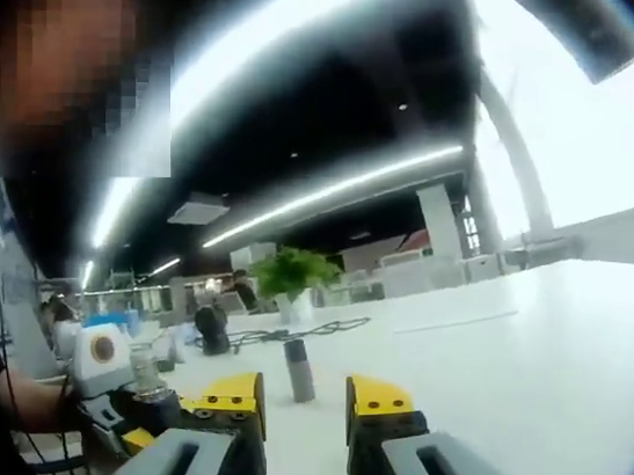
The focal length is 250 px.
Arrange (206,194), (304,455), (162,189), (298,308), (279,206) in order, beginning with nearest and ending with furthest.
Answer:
(304,455) < (298,308) < (162,189) < (206,194) < (279,206)

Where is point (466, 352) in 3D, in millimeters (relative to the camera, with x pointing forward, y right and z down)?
(279, 219, 162)

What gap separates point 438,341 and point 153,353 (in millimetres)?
807

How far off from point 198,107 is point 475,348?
2.602m

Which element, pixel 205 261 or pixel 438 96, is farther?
pixel 205 261

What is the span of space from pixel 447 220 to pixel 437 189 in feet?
2.343

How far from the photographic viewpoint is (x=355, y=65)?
1.867 meters

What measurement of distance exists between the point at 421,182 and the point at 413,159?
3.760 ft

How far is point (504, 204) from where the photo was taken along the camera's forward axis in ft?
8.665

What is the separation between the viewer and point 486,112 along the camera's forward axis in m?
2.238

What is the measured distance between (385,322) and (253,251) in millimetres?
4688

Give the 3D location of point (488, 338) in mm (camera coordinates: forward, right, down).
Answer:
(295, 274, 154)

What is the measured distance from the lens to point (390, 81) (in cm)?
210.8

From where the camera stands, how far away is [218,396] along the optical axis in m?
0.073

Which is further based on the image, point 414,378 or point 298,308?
point 298,308

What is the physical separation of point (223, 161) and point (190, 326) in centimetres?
260.4

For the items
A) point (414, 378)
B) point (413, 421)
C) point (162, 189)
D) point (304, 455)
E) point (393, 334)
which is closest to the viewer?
point (413, 421)

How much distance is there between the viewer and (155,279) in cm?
450.1

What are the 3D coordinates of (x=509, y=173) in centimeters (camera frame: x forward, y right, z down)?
(219.0, 228.2, -83.0)

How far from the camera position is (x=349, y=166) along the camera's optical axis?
3764 mm

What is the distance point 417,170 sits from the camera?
422.0 centimetres

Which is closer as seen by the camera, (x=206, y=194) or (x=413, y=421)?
(x=413, y=421)

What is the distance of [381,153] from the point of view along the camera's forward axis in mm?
3543
